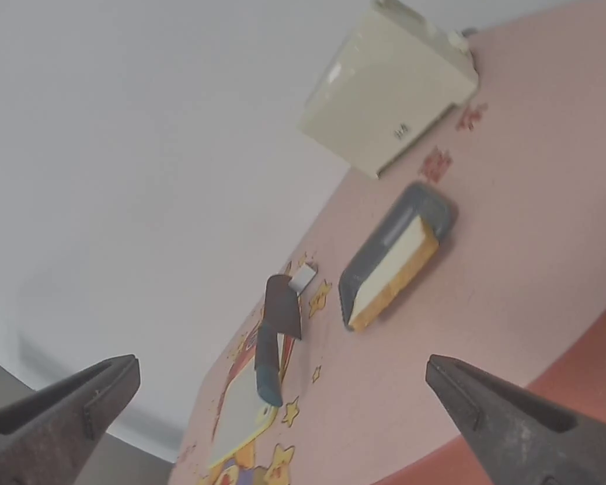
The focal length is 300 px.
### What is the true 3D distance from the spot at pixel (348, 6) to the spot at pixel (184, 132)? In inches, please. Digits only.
17.8

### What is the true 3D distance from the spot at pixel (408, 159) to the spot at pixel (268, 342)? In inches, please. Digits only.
12.2

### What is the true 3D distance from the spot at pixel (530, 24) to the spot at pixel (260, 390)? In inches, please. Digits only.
20.4

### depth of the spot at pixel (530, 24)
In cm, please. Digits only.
25.2

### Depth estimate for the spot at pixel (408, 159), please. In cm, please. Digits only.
40.7

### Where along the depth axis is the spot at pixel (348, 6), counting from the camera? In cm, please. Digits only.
50.6

